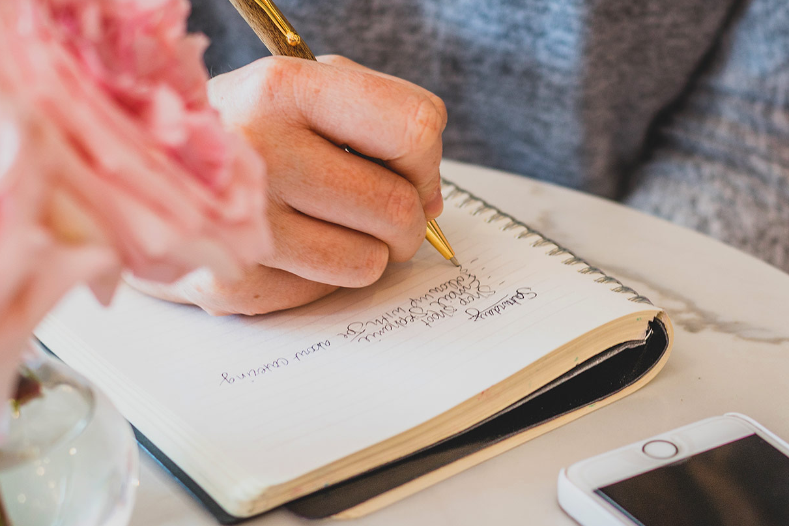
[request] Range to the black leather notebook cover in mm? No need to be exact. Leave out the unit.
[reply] 451
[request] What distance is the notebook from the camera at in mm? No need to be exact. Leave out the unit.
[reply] 466
